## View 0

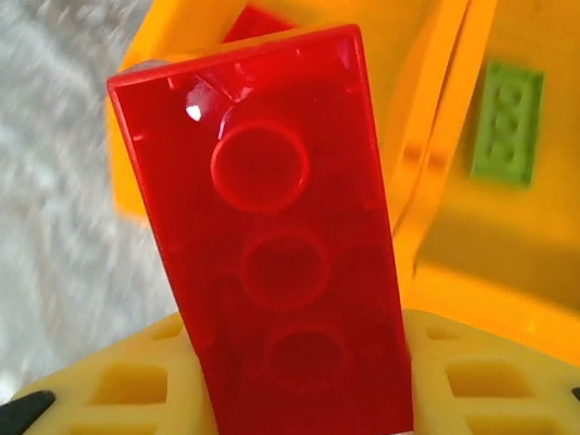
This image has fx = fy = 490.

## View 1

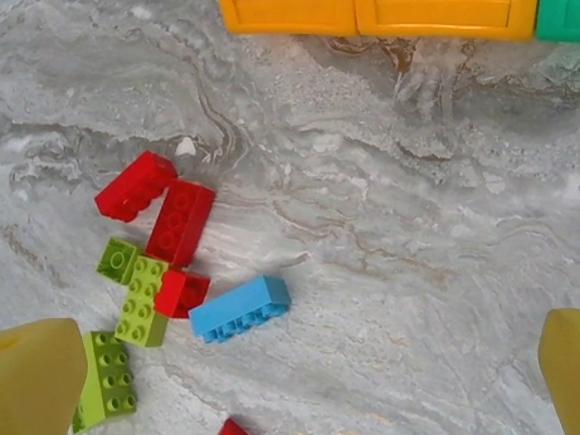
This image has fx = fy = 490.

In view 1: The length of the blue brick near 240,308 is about 0.071 m.
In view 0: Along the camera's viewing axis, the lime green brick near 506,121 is 0.257 m out.
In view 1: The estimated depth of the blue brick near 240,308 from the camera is 0.328 m.
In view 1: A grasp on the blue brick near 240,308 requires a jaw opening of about 0.028 m.
